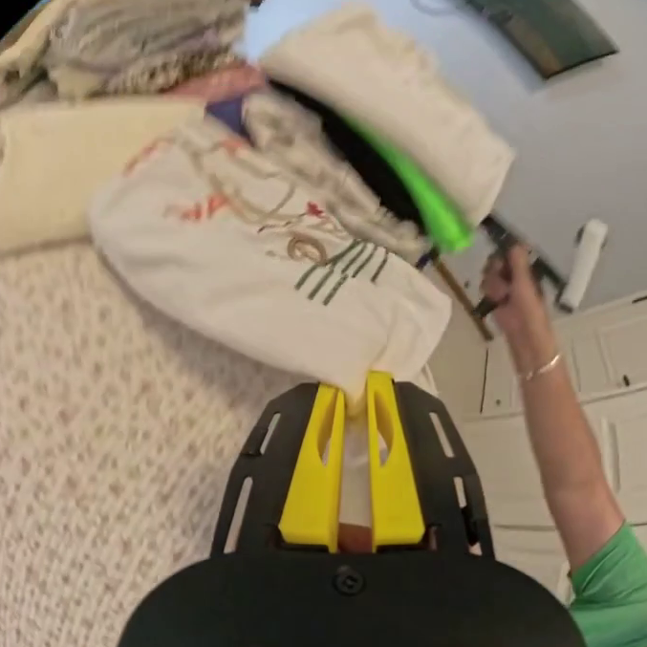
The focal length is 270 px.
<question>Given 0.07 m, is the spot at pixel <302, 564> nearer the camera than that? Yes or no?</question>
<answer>Yes</answer>
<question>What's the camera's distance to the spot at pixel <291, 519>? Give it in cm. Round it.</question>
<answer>Roughly 6 cm</answer>
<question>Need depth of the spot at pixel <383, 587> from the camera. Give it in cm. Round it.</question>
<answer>Roughly 4 cm</answer>
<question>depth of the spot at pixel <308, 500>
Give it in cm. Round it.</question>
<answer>Roughly 6 cm</answer>
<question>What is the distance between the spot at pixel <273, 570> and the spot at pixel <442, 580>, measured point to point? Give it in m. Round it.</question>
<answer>Roughly 0.04 m</answer>
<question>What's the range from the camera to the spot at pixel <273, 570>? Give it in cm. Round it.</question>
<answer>Roughly 4 cm</answer>
